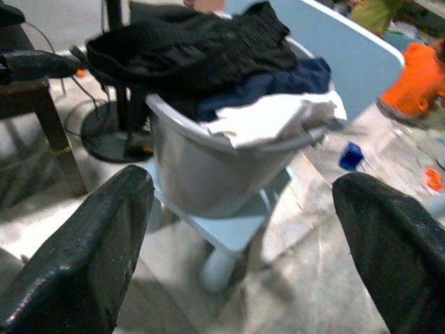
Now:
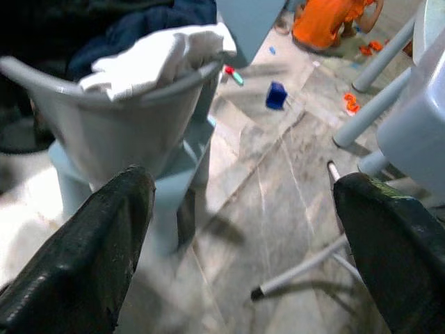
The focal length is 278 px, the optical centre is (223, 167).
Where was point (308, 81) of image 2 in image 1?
[387, 147]
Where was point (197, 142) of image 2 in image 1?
[273, 190]
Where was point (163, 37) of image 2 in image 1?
[289, 100]
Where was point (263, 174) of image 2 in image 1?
[324, 234]
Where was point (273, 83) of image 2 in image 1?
[351, 144]
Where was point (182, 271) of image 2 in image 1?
[225, 313]
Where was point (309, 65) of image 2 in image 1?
[391, 131]
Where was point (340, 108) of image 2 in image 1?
[419, 182]
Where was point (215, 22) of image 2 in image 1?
[328, 89]
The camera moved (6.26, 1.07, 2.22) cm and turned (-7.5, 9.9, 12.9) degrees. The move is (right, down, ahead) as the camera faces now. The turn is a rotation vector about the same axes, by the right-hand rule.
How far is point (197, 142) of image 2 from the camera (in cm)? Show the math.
In image 1: (273, 190)
Lens distortion: small
Corrected for the turn = (273, 190) rotated by (7.5, -9.9, -12.9) degrees = (224, 147)
Disparity in x = 224 - 197 = 27 px
Pixels from centre = 224 - 223 = 1 px
Depth = (focal length * move right - pixels from centre * move ahead) / disparity = (278 * 6.26 - 1 * 2.22) / 27 = (1740.28 - 2.22) / 27 = 1738.06 / 27 = 64.4 cm
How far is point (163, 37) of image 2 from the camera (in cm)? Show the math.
In image 1: (289, 100)
Lens distortion: small
Corrected for the turn = (289, 100) rotated by (7.5, -9.9, -12.9) degrees = (221, 54)
Disparity in x = 221 - 163 = 58 px
Pixels from centre = 221 - 223 = -2 px
Depth = (focal length * move right - pixels from centre * move ahead) / disparity = (278 * 6.26 - (-2) * 2.22) / 58 = (1740.28 - (-4.44)) / 58 = 1744.72 / 58 = 30.1 cm
